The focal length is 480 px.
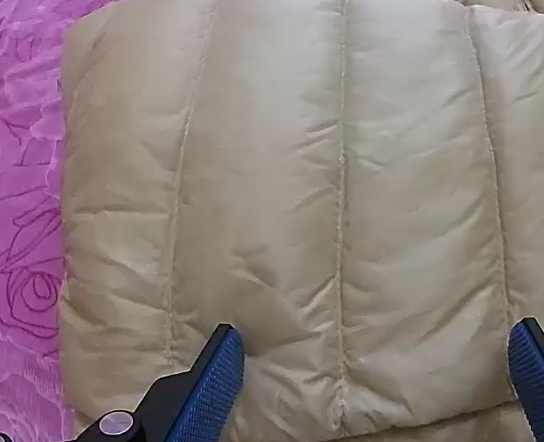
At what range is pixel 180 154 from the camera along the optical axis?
0.457 feet

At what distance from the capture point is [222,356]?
108mm

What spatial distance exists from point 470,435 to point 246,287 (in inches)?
3.04

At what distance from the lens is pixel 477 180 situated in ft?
0.422

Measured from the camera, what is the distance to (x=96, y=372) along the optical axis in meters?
0.127

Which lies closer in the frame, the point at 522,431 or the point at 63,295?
the point at 522,431

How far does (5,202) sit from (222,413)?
0.176 m

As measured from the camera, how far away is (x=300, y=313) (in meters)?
0.123

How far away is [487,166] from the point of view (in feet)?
0.425

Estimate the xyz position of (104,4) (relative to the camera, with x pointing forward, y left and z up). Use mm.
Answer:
(288, 123, 145)

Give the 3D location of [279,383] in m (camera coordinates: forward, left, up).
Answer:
(0.120, -0.001, -0.043)

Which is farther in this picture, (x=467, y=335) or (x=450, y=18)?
(x=450, y=18)

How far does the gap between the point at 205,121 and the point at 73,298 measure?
2.69 inches

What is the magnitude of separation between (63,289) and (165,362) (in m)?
0.046

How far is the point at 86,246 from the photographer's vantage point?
0.136 meters

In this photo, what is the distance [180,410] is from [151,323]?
0.147 ft

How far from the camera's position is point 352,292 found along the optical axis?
12.4cm

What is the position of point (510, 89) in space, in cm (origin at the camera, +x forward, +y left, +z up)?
(13.7, -7.7, 4.4)

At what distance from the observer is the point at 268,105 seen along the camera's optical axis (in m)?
0.142

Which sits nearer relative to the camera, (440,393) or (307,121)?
(440,393)
